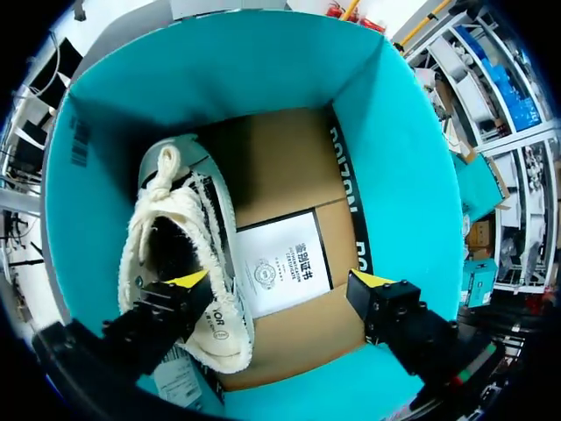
The true width of the white card is 10 centimetres.
The camera sees the white card at a depth of 22 centimetres.
Measured point to point, the shoebox at pixel (386, 174) and the white card at pixel (281, 262) are 16 centimetres apart.
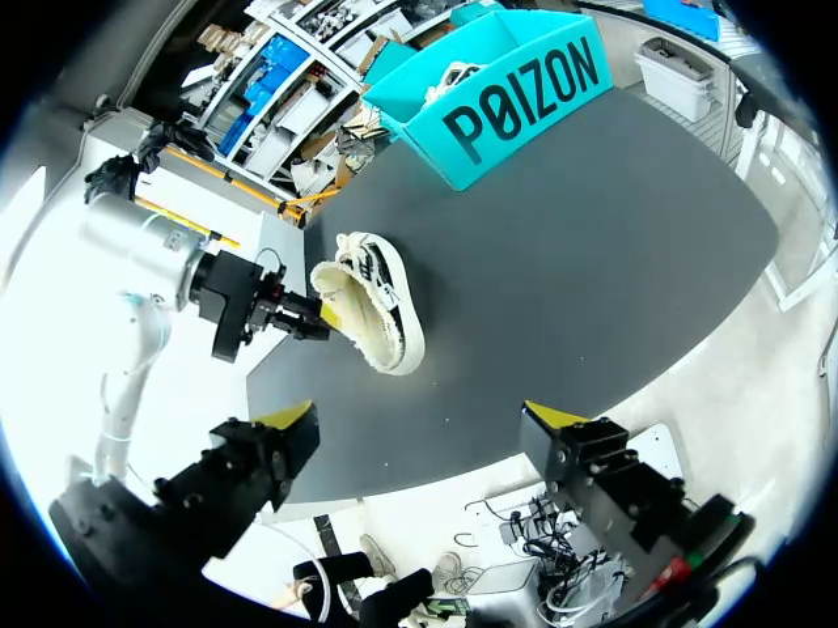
The true width of the shoe is 12 centimetres.
The camera sees the shoe at a depth of 37 centimetres.
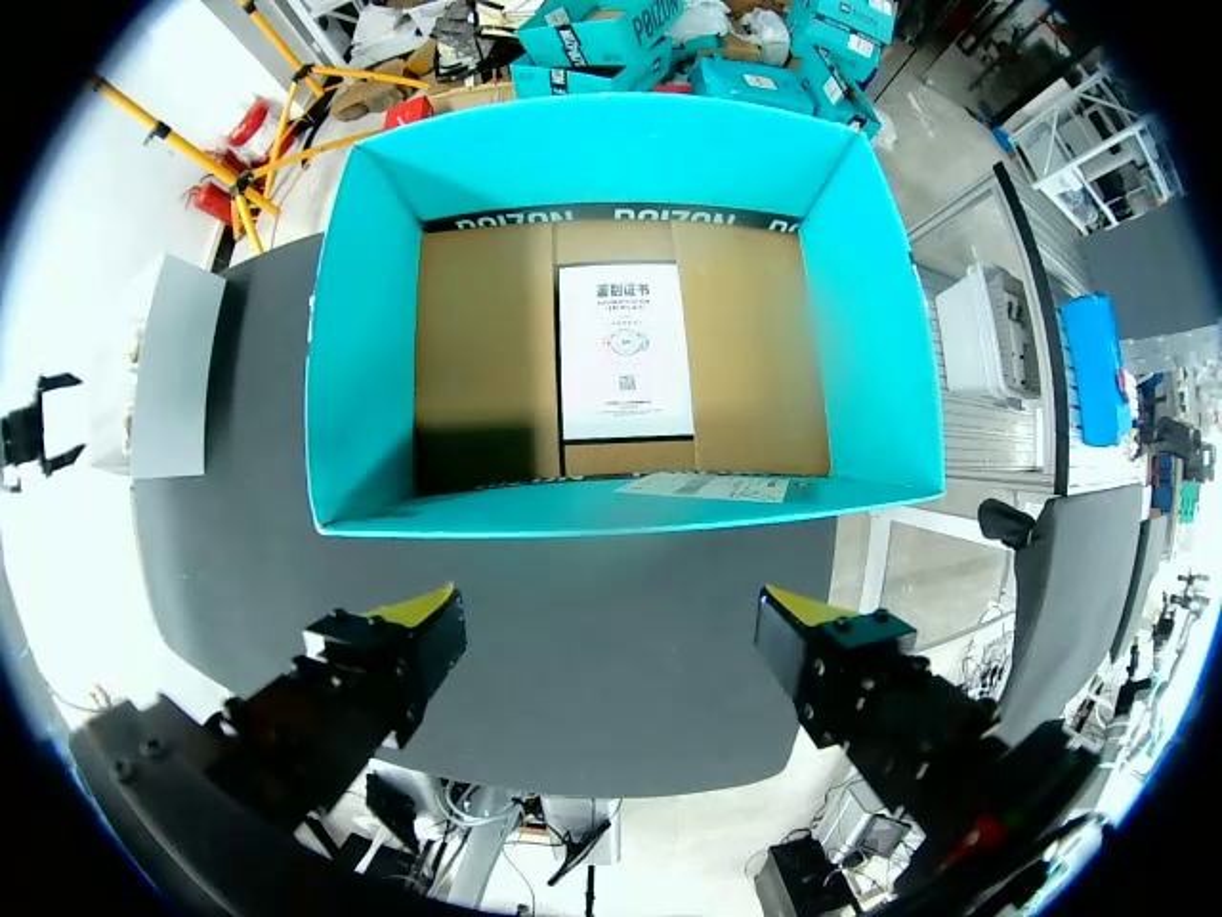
The true width of the white printed sheet is 11 centimetres.
The camera sees the white printed sheet at a depth of 35 centimetres.
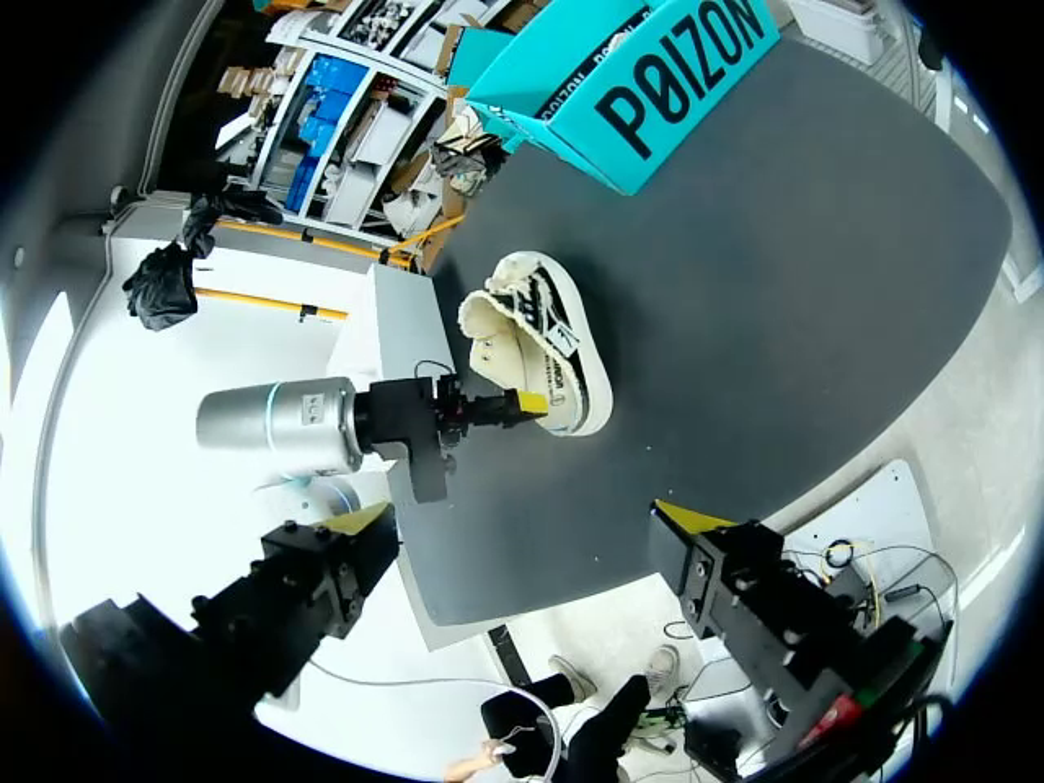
The camera sees the shoe at a depth of 35 centimetres.
